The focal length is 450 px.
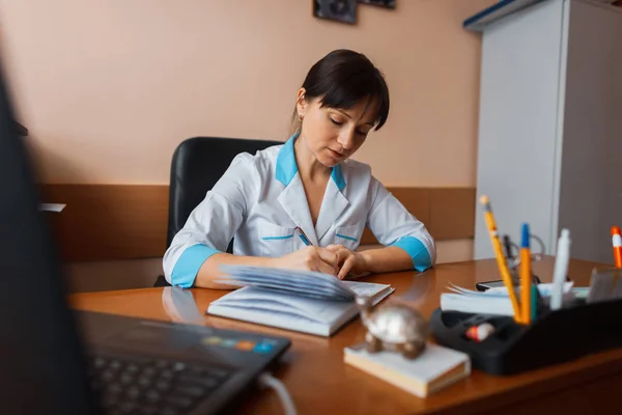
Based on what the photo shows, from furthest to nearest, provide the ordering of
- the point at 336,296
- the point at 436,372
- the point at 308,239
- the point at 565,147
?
the point at 565,147, the point at 308,239, the point at 336,296, the point at 436,372

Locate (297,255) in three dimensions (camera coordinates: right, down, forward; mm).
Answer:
(-23, 80, 754)

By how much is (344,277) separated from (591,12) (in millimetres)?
1554

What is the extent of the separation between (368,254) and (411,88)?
46.7 inches

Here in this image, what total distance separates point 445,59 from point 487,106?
283 millimetres

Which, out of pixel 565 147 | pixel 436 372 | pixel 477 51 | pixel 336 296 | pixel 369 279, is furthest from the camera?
pixel 477 51

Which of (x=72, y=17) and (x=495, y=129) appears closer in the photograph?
(x=72, y=17)

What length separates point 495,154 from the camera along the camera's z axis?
1.99m

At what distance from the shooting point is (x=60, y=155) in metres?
1.37

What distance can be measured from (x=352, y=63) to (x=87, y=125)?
874mm

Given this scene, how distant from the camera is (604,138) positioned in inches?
71.0

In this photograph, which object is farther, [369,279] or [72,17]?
[72,17]

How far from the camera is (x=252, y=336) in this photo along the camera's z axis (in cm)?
46

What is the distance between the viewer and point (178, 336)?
1.48ft

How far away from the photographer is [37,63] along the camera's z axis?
52.7 inches

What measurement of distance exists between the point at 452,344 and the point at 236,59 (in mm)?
1356

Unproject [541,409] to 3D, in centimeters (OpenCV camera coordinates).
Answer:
(23, 20, 45)

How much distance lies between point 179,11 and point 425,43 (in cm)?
103

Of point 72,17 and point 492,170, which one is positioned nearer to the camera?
point 72,17

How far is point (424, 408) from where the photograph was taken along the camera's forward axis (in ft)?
1.21

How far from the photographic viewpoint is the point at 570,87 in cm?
169

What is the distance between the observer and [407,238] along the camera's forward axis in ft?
3.53

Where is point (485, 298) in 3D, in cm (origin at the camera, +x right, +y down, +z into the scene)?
(23, 12, 59)
